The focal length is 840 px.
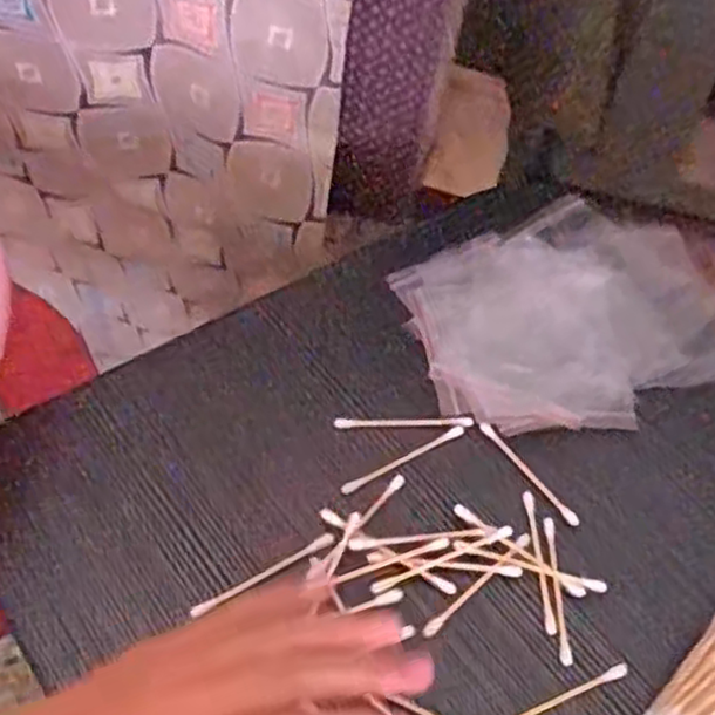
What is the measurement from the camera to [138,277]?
0.769 meters

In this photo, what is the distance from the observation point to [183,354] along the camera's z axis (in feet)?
1.472

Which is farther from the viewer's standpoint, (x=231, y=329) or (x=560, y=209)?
(x=560, y=209)

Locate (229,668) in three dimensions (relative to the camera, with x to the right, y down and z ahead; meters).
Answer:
(-0.042, 0.103, 0.273)

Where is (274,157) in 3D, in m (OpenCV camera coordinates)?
(-0.056, -0.138, 0.609)

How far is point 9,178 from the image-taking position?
0.717m

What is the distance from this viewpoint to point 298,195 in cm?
64.3

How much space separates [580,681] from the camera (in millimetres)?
345

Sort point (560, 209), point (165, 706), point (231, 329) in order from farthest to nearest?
point (560, 209) → point (231, 329) → point (165, 706)

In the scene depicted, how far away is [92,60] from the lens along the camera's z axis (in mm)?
562

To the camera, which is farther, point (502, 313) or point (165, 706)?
point (502, 313)

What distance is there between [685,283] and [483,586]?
0.727 ft

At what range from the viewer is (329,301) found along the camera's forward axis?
46.7cm

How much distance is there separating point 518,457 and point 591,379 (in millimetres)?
65

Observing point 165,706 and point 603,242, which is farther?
point 603,242

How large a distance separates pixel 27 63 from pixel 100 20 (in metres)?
0.061

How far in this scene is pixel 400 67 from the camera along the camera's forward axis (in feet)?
1.850

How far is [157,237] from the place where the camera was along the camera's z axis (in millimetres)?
719

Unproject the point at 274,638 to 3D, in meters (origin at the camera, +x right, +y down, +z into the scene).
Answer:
(-0.027, 0.096, 0.280)

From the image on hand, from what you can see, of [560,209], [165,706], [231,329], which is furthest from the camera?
[560,209]

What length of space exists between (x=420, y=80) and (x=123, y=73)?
0.193 meters

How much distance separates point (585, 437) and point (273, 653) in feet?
0.694

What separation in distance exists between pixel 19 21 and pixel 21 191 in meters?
0.220
